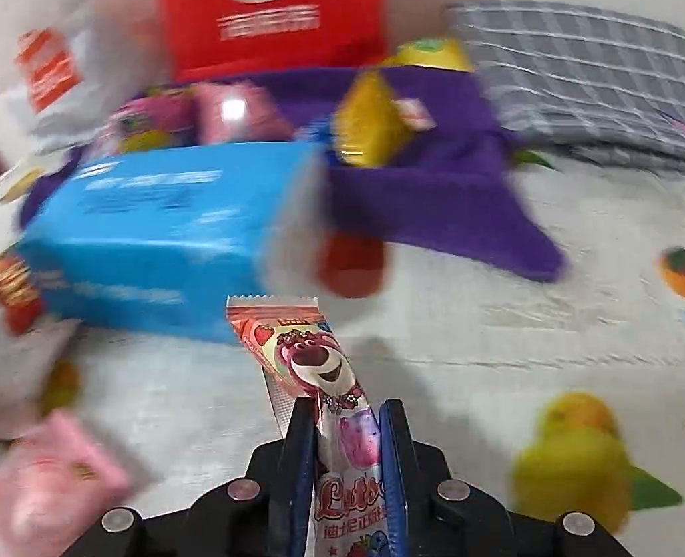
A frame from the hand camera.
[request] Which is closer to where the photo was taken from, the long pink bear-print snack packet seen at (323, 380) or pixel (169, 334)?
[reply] The long pink bear-print snack packet seen at (323, 380)
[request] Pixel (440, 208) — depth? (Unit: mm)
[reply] Roughly 206 mm
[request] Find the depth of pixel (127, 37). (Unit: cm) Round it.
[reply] Roughly 35 cm
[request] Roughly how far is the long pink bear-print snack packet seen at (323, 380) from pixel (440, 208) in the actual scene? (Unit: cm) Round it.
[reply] Roughly 13 cm
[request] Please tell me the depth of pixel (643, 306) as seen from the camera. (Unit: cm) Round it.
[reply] Roughly 18 cm
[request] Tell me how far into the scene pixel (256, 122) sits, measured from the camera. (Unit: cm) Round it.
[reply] Roughly 26 cm
